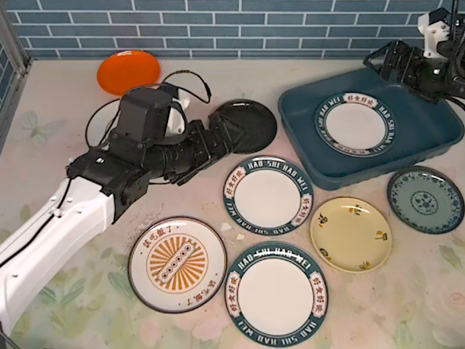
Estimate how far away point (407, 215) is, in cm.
96.7
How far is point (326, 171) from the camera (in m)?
0.962
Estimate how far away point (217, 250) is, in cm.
91.3
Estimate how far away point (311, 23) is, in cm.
120.9
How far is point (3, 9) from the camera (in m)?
1.153
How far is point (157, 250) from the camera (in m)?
0.921
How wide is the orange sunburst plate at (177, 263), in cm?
17.4
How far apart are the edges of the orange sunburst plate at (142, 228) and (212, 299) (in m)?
0.184
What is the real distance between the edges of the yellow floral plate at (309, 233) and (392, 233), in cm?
15.8
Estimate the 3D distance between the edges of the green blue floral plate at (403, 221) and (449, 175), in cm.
14.4
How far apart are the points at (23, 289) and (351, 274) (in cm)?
60.6
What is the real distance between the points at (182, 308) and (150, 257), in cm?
11.7
